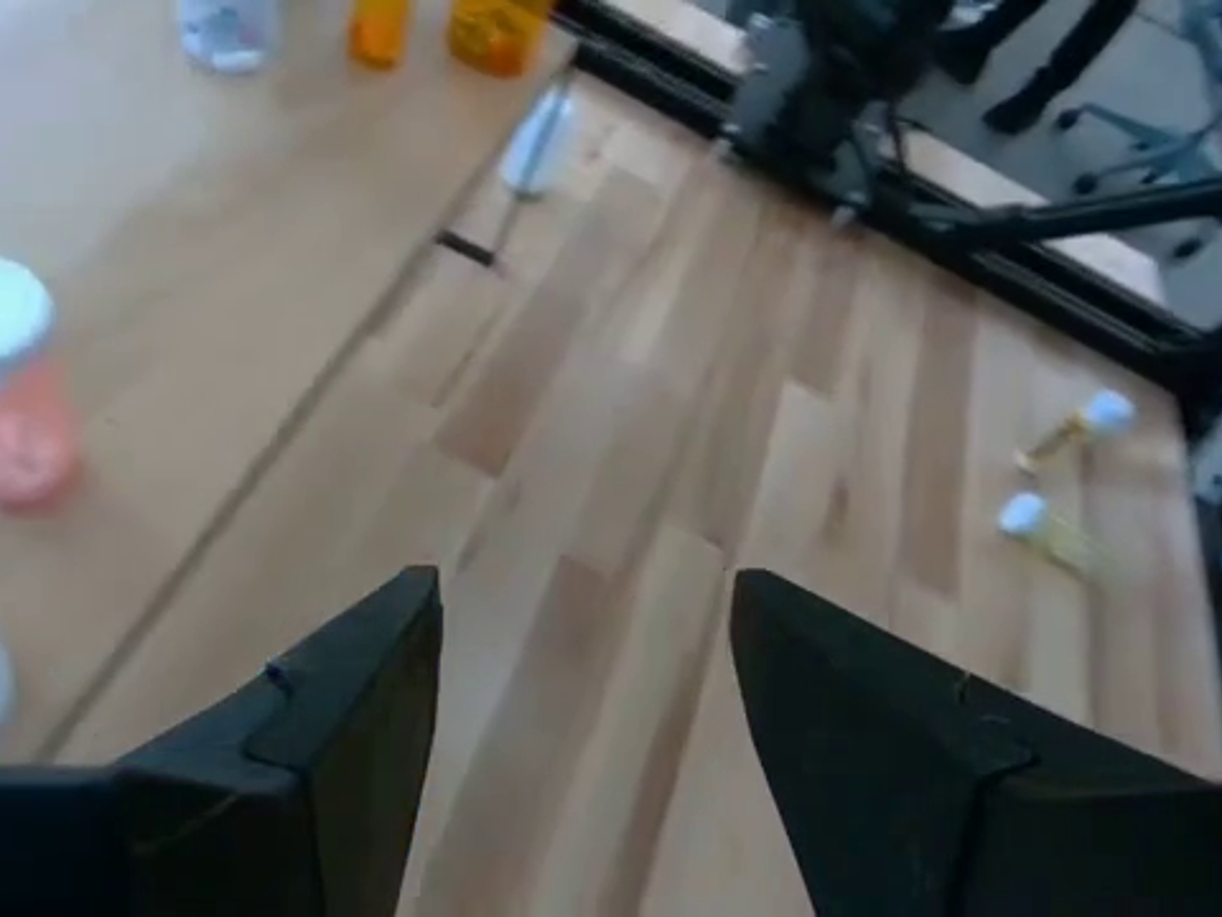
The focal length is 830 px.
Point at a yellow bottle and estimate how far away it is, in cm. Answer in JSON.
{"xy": [479, 39], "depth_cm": 33.9}
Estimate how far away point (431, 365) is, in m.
0.446
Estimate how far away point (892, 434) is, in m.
0.529
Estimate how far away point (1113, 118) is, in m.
2.860
